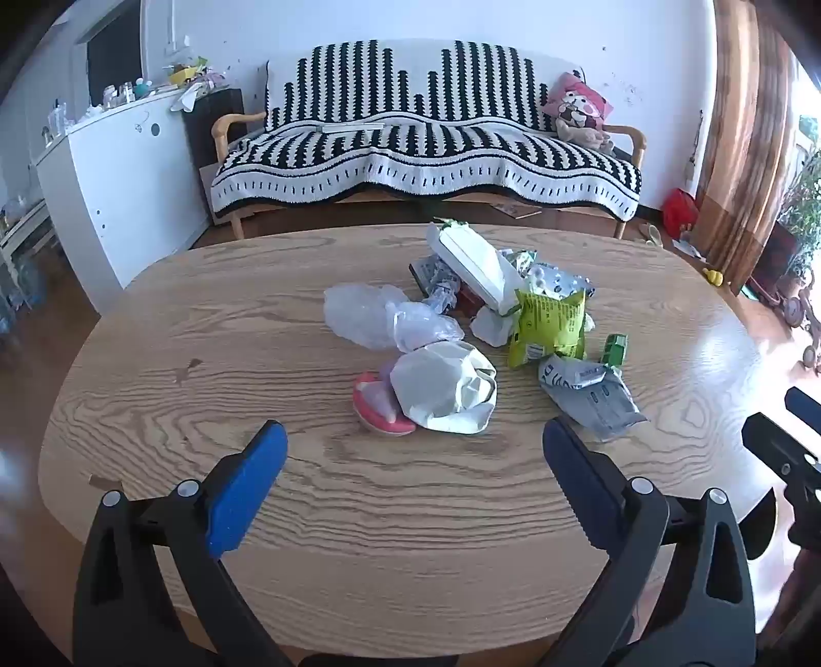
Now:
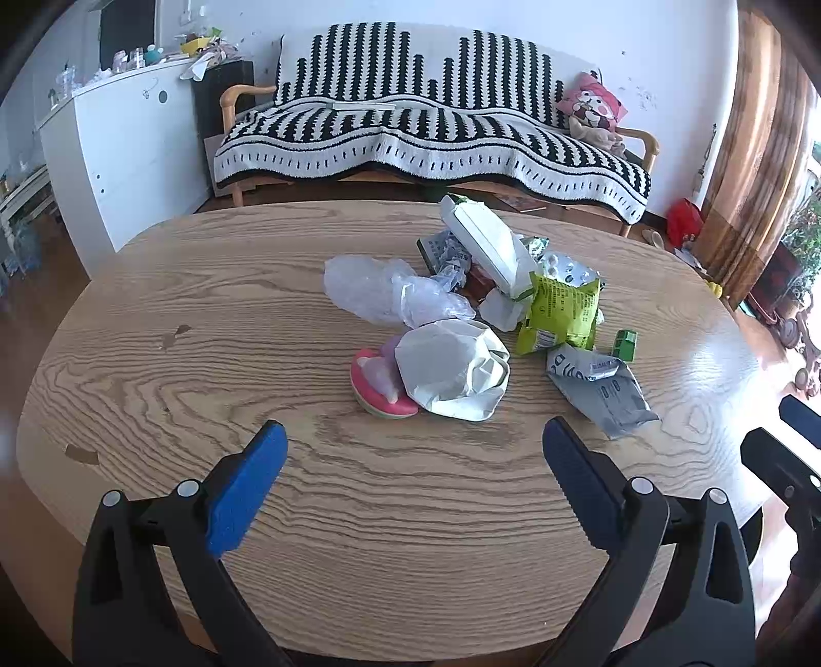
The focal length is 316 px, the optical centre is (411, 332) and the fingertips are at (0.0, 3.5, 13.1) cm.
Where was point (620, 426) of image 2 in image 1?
[610, 429]
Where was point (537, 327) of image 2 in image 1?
[526, 340]
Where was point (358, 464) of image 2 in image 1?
[365, 478]
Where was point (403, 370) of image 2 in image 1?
[398, 392]
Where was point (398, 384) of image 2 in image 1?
[395, 404]
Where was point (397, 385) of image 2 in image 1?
[395, 405]
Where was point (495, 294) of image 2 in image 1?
[486, 312]
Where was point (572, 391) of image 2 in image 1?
[563, 399]
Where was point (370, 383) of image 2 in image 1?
[370, 405]
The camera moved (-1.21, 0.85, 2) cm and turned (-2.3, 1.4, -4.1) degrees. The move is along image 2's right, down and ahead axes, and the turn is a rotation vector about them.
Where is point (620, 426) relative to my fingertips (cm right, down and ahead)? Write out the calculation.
Same point in image 1: (610, 429)
Lens distortion: too large to triangulate
Estimated depth ≈ 19.9 cm
Right of the camera ≈ 16.3 cm
Down from the camera ≈ 7.4 cm
From the fingertips = (right, down, depth) - fingertips = (16.3, 7.4, 19.9) - (0.0, 3.5, 13.1) = (16.3, 3.9, 6.8) cm
Between the fingers? no
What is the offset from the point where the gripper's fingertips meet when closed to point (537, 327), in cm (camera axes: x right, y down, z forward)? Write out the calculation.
Same point in image 1: (526, 340)
Lens distortion: too large to triangulate
Estimated depth ≈ 26.0 cm
Right of the camera ≈ 11.0 cm
Down from the camera ≈ -0.5 cm
From the fingertips = (right, down, depth) - fingertips = (11.0, -0.5, 26.0) - (0.0, 3.5, 13.1) = (11.0, -4.0, 12.9) cm
Between the fingers? no
